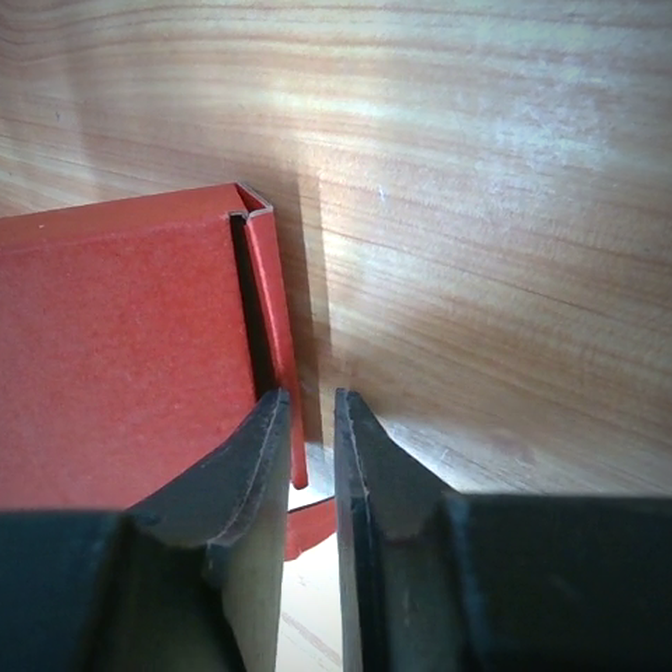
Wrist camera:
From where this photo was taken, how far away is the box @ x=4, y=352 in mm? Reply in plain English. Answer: The picture puts the box @ x=4, y=352 at a depth of 124 mm.
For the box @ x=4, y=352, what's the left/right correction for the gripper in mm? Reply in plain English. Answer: Taken left-right from the claw, the box @ x=4, y=352 is located 58 mm left.
